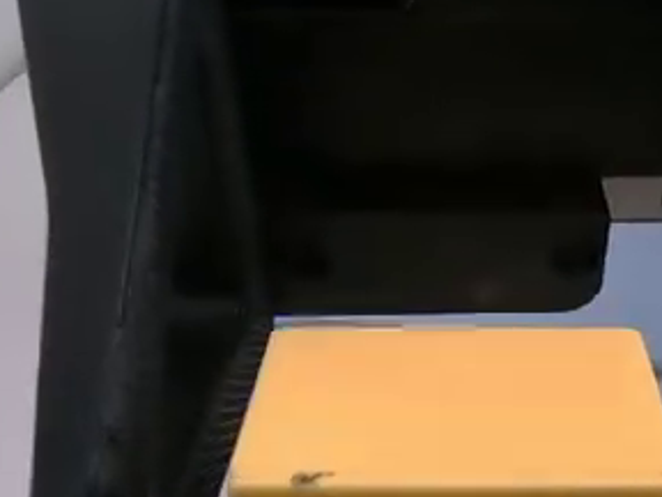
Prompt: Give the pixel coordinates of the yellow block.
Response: (460,468)

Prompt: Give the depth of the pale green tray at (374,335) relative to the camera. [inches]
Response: There isn't a pale green tray in this view.

